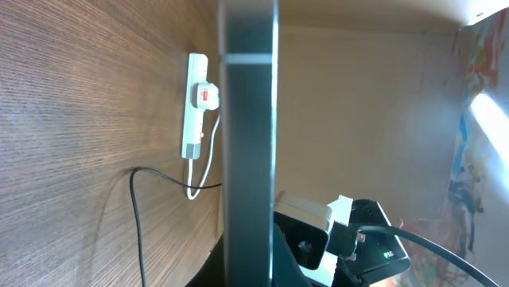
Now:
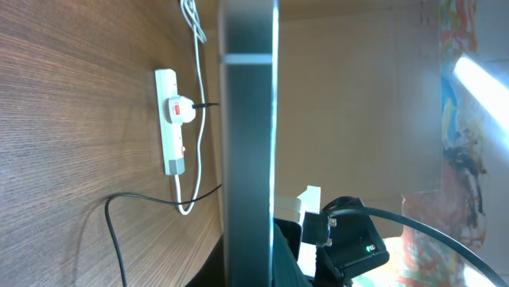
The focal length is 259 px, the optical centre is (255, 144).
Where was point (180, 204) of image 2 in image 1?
[189, 187]
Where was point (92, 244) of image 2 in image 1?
[111, 211]
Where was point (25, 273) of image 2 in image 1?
[55, 227]
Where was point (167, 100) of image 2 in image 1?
[196, 84]
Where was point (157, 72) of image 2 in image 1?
[191, 55]
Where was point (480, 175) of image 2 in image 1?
[476, 213]
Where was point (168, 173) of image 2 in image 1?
[184, 156]
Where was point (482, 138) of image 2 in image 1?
[485, 177]
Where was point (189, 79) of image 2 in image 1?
[216, 67]
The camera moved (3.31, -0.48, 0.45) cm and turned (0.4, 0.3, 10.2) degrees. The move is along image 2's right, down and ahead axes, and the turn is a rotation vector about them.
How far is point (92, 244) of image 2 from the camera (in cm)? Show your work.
Same point in image 1: (111, 211)
Lens distortion: small
With the camera's turn undone = (111, 211) rotated by (-0.4, -0.3, -10.2) degrees = (123, 238)
Shift in x = 123 - 92 = 31 px
Pixels from centre = 123 - 255 = -132 px
Depth = (focal length * move right - pixels from centre * move ahead) / shift = (259 * 3.31 - (-132) * 0.45) / 31 = (857.29 - (-59.4)) / 31 = 916.69 / 31 = 29.6 cm
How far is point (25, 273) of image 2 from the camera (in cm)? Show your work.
Same point in image 1: (55, 227)
Lens distortion: small
With the camera's turn undone = (55, 227) rotated by (-0.4, -0.3, -10.2) degrees = (70, 264)
Shift in x = 70 - 25 = 45 px
Pixels from centre = 70 - 255 = -185 px
Depth = (focal length * move right - pixels from centre * move ahead) / shift = (259 * 3.31 - (-185) * 0.45) / 45 = (857.29 - (-83.25)) / 45 = 940.54 / 45 = 20.9 cm
